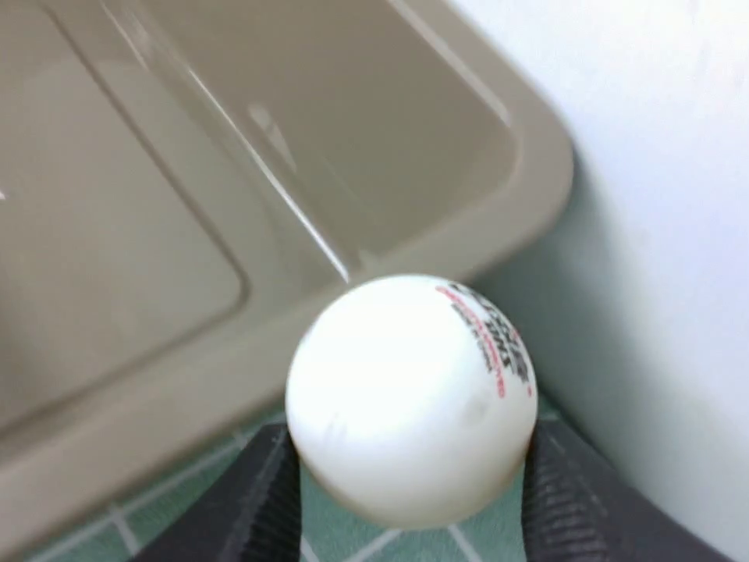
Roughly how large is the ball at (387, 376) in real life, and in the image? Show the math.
Real size ≈ 3.9 cm
Opposite edges: (323, 311), (502, 491)
Size in pixels = √((502 - 323)² + (491 - 311)²) = 254 px
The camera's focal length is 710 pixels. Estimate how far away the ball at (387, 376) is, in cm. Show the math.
Depth = focal length · real size / size in pixels = 710 · 3.9 / 254 = 10.9 cm
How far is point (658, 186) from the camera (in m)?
0.17
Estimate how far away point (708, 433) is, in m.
0.19
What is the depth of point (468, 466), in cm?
10.0
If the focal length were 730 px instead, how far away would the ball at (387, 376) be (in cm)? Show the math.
Depth = focal length · real size / size in pixels = 730 · 3.9 / 254 = 11.2 cm
